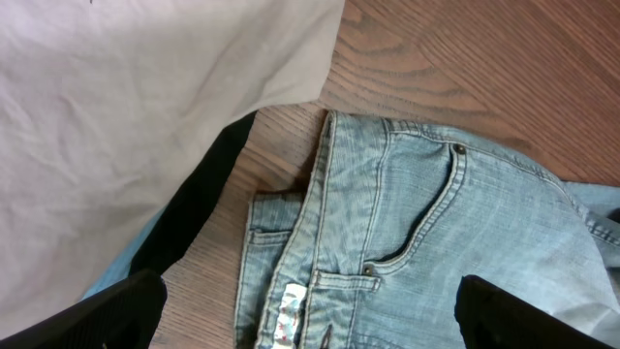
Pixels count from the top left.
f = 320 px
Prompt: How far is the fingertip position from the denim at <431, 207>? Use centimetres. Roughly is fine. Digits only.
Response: 16

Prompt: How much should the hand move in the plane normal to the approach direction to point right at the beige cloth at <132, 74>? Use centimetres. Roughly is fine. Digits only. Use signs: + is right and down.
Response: (-10, -5)

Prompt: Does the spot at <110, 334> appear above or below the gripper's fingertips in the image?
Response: below

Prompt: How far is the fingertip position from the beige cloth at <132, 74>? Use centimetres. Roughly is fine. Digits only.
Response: 15

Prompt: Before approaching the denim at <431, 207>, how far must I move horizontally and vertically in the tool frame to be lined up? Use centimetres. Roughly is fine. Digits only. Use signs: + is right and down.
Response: (9, 5)

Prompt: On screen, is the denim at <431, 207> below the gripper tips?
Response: no

